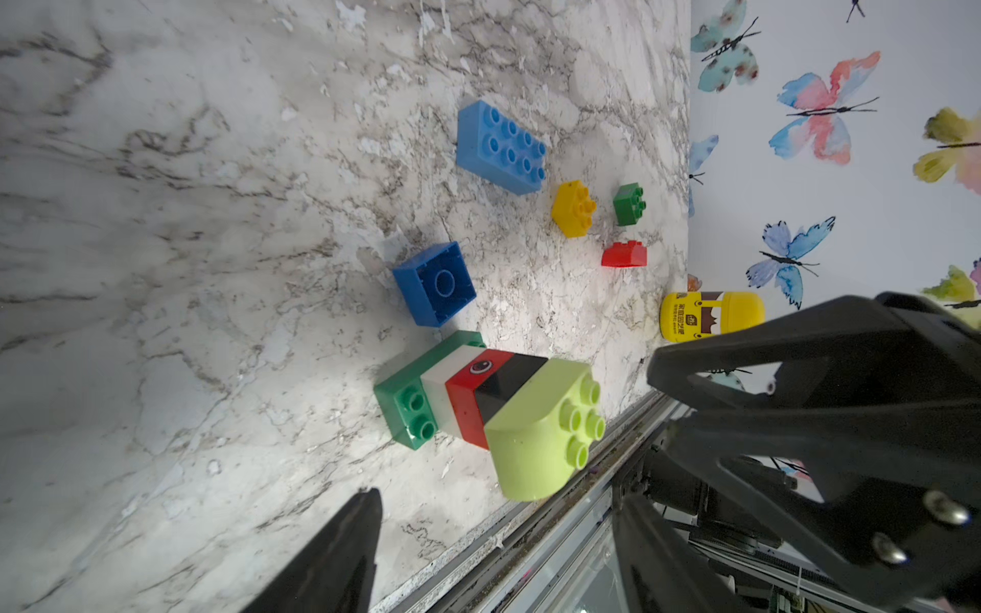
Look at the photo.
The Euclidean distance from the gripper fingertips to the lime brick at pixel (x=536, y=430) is 0.028 metres.
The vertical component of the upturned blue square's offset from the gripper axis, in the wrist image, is 0.020 metres up.
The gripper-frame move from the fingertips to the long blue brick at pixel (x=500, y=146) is 0.004 metres to the right, 0.077 metres up and 0.173 metres forward.
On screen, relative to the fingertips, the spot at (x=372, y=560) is lower.
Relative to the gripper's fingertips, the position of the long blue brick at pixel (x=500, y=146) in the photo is higher.
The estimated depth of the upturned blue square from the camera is 0.176 metres.
